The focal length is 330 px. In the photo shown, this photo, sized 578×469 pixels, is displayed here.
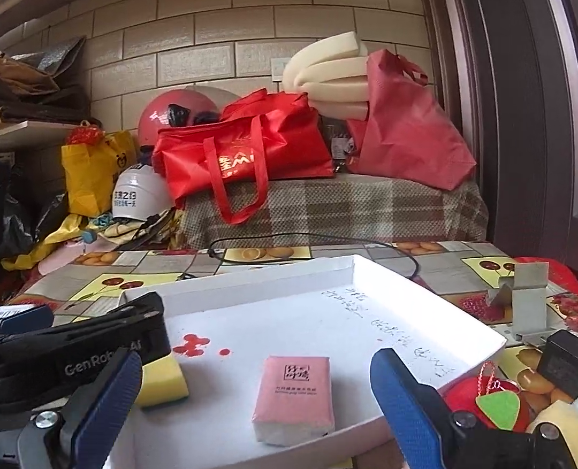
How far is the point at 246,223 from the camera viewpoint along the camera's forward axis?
746 mm

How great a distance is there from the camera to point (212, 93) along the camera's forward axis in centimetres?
88.4

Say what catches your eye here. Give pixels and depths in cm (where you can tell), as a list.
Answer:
- pink tissue pack [296,399]: 19.2 cm
- black adapter [570,370]
- yellow sponge [562,429]
- green tag [493,405]: 14.0 cm

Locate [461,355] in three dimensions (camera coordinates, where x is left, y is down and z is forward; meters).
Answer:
(-0.167, 0.110, 0.269)

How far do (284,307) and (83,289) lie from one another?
13.09 inches

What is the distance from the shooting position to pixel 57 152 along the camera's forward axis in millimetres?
983

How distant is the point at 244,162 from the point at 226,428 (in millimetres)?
577

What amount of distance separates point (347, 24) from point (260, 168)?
2.308 ft

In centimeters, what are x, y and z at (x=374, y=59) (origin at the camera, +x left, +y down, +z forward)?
(-20.2, -40.2, 66.6)

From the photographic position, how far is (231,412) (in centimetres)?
21.2

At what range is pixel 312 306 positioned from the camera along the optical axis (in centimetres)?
38.3

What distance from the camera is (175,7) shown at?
92.7cm

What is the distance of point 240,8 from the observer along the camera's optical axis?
93.8 centimetres

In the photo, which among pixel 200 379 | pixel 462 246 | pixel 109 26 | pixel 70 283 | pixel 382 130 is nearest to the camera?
pixel 200 379

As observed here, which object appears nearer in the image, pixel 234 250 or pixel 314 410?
pixel 314 410

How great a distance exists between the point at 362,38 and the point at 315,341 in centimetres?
104.1

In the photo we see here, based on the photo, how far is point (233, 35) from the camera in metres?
0.961

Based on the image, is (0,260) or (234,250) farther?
(0,260)
